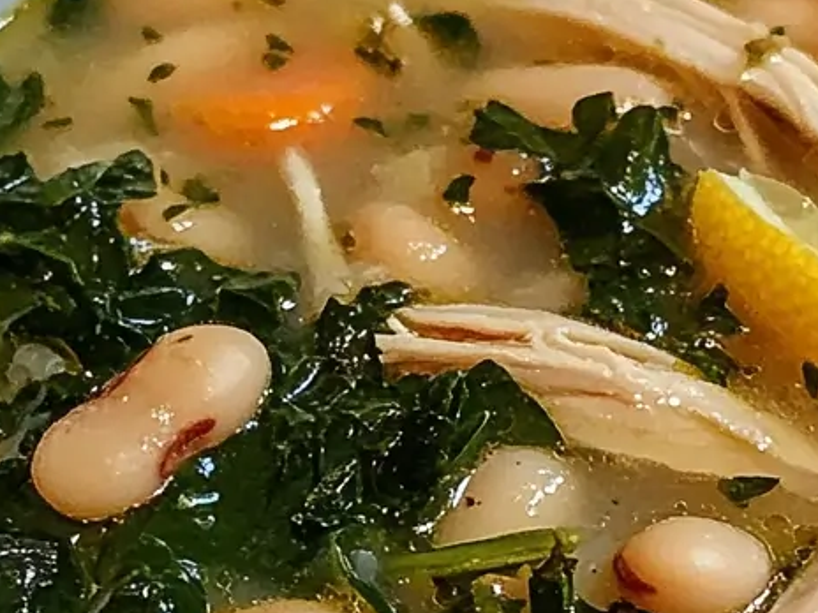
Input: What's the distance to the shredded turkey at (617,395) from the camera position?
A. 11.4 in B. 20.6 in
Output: A.
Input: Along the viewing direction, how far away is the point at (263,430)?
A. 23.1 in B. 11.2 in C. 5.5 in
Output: B.
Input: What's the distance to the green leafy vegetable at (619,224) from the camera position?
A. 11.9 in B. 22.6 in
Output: A.
